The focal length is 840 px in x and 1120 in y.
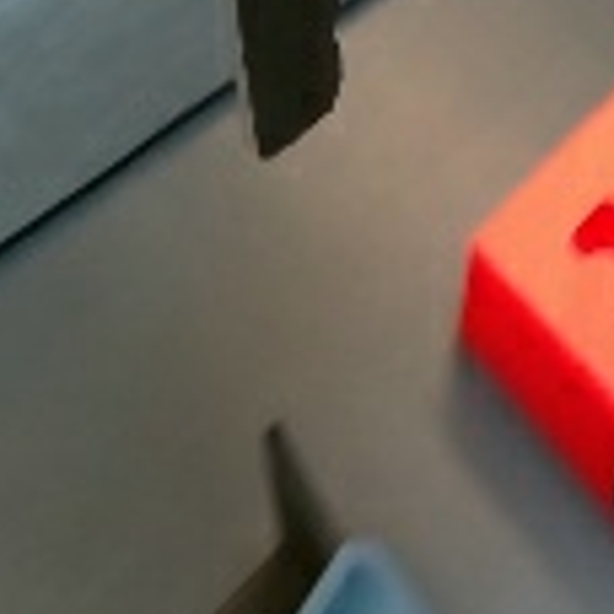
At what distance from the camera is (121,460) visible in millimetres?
353

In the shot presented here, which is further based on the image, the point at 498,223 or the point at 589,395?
the point at 498,223

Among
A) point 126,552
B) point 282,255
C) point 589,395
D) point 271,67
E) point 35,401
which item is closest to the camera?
point 271,67

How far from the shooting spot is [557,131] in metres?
0.42

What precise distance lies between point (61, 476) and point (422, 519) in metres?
0.15

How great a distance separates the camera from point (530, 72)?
441 millimetres

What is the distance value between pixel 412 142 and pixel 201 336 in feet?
0.42

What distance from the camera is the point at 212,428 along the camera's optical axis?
358 mm

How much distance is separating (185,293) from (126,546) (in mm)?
93

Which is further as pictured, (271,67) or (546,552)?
(546,552)

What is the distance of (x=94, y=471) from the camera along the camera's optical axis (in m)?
0.35

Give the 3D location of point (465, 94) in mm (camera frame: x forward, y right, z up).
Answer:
(436, 82, 81)

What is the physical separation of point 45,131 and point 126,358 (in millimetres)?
89

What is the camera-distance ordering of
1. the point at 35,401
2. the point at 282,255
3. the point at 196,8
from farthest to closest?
1. the point at 196,8
2. the point at 282,255
3. the point at 35,401

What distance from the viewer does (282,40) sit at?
158mm

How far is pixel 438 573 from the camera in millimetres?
325

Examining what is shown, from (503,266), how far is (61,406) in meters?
0.19

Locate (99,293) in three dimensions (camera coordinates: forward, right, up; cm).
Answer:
(39.1, -9.1, 0.3)

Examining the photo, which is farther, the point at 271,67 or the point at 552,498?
the point at 552,498

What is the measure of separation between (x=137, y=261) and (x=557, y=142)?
209 millimetres

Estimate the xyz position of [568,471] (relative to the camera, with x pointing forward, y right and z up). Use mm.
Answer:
(341, 110, -51)

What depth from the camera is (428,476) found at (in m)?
0.34

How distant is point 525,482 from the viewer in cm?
34.0
